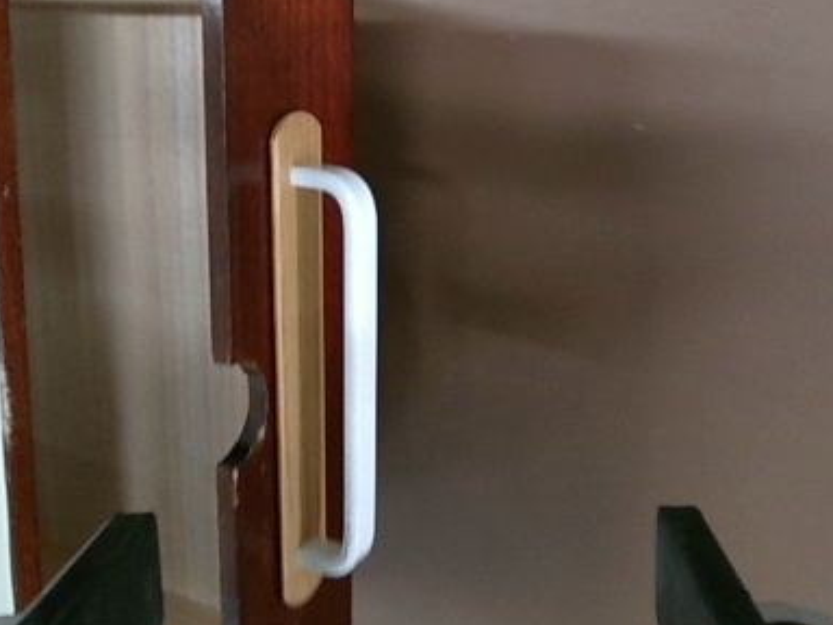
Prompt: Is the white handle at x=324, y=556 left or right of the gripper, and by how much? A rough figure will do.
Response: Left by 5 cm.

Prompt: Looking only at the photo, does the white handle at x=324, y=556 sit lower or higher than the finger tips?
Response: Lower.

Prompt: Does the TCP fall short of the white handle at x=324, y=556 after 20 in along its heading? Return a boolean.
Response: False

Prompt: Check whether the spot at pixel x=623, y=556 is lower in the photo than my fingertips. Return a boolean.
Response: True.

